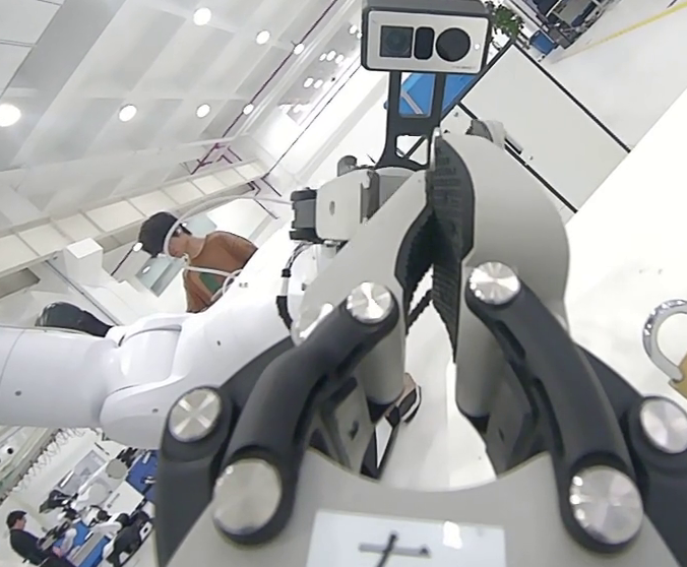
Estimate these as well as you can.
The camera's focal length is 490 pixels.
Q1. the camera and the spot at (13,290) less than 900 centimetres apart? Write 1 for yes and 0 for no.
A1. 1

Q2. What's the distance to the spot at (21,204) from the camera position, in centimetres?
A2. about 483.7 centimetres

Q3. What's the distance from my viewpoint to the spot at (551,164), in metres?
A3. about 2.087 metres

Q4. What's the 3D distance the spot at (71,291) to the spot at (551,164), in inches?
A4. about 189.8 inches

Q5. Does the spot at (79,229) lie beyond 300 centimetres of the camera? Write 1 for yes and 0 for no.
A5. 1

